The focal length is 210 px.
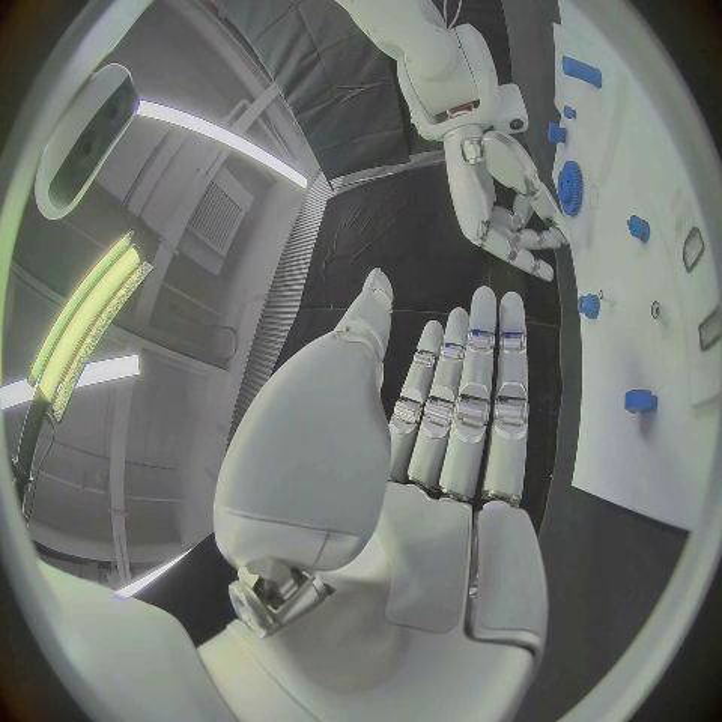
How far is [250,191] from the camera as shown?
1789 mm

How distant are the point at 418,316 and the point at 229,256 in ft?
6.741

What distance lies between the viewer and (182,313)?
1.451 meters

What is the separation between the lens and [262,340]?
1.420 meters

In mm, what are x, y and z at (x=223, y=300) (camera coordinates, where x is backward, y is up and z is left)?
(-1785, 514, 1464)

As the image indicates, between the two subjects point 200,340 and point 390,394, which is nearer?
point 390,394

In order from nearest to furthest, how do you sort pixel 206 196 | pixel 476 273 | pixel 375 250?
pixel 476 273 → pixel 375 250 → pixel 206 196

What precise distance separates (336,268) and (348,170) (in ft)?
1.836

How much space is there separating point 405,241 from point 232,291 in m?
1.861

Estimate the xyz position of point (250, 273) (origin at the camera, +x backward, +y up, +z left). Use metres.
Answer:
(-1.780, 0.712, 1.139)

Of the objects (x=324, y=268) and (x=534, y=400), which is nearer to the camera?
(x=534, y=400)

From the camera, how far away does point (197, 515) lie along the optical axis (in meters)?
1.275

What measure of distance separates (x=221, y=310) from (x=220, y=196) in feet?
3.168

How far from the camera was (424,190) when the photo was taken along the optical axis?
0.883m

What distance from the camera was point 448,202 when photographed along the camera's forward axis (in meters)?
0.800

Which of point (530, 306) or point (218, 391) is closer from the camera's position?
point (530, 306)

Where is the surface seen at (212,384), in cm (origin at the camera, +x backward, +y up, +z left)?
(-161.6, -17.1, 143.7)

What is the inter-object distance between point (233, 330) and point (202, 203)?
3.545ft

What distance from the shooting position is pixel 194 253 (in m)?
1.449

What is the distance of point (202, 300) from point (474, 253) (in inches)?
88.14

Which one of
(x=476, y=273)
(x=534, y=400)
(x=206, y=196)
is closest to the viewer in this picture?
(x=534, y=400)

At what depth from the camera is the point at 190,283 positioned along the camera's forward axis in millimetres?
1471

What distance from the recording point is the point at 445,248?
0.773 meters
